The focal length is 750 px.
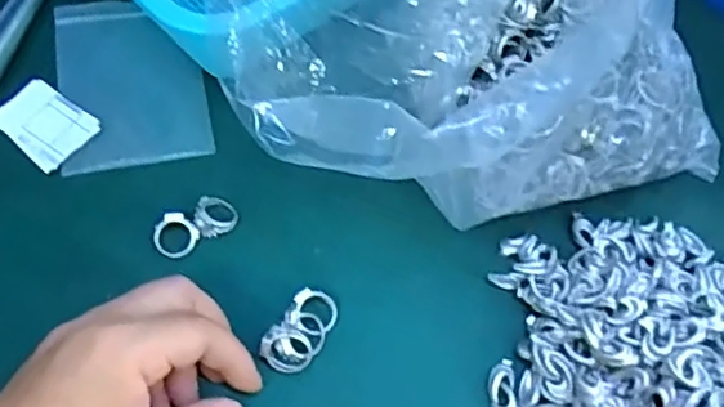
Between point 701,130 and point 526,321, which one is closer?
point 526,321

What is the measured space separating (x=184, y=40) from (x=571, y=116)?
0.636 feet

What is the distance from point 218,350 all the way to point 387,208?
134 mm

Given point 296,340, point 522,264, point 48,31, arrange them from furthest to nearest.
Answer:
1. point 48,31
2. point 522,264
3. point 296,340

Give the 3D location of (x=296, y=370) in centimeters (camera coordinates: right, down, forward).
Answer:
(-3.0, 7.7, 34.8)

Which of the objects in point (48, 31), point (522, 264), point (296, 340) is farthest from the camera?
point (48, 31)

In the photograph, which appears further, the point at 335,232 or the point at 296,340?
the point at 335,232

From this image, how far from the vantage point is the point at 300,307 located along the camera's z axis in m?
0.357

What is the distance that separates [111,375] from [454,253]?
0.612ft

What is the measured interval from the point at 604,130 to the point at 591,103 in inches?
0.58

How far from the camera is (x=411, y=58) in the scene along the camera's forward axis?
376 mm

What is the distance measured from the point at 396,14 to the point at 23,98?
0.210 m

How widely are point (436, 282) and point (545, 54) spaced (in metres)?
0.129

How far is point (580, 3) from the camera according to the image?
38.8 centimetres

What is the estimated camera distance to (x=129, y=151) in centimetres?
40.5

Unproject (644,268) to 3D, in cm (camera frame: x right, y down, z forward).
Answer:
(14.2, 3.3, 37.6)

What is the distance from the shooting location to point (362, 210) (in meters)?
0.409

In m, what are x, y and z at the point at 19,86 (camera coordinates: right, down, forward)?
(-0.191, -0.065, 0.419)

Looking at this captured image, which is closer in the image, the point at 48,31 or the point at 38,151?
the point at 38,151

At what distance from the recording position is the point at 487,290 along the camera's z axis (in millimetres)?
381

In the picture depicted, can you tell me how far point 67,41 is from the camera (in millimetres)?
436

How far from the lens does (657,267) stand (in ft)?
1.241

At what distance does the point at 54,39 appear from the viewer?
0.437 metres
